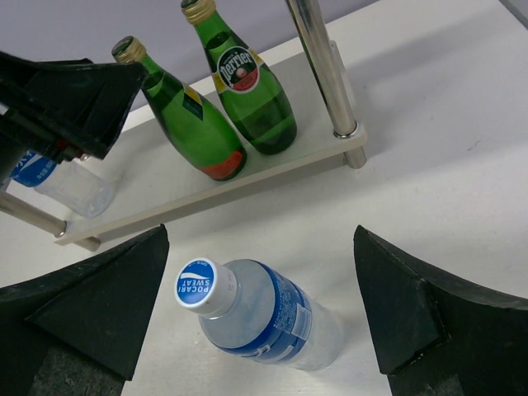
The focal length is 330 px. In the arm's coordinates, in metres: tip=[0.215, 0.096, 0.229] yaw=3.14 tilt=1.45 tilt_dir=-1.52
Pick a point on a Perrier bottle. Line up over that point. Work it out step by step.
Perrier bottle: pixel (252, 95)
Spot straight below the gripper: (360, 324)
Error right in the image ≈ -0.049 m
Error up in the image ≈ 0.193 m
Image right, in the arm's axes = (cos(yaw), sin(yaw)) = (cos(3.14), sin(3.14)) = (-1.000, 0.002)
Image up, in the arm's axes = (-sin(yaw), cos(yaw)) = (-0.002, -1.000)
Move = error right × image right + error up × image up = -0.049 × (-1.000, 0.002) + 0.193 × (-0.002, -1.000) = (0.049, -0.193) m
Goal = tip + move = (0.215, 0.096) + (0.049, -0.193) = (0.264, -0.097) m
Distance to move = √(0.049² + (-0.193)²) = 0.199 m
Lined up already (within 0.02 m)? 0.199 ≥ 0.02, so no
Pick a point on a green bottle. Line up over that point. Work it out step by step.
Green bottle: pixel (195, 125)
Spot straight below the gripper: (360, 324)
Error right in the image ≈ -0.115 m
Error up in the image ≈ 0.178 m
Image right, in the arm's axes = (cos(yaw), sin(yaw)) = (cos(3.14), sin(3.14)) = (-1.000, 0.002)
Image up, in the arm's axes = (-sin(yaw), cos(yaw)) = (-0.002, -1.000)
Move = error right × image right + error up × image up = -0.115 × (-1.000, 0.002) + 0.178 × (-0.002, -1.000) = (0.115, -0.178) m
Goal = tip + move = (0.215, 0.096) + (0.115, -0.178) = (0.330, -0.082) m
Distance to move = √(0.115² + (-0.178)²) = 0.212 m
Lined up already (within 0.02 m)? 0.212 ≥ 0.02, so no
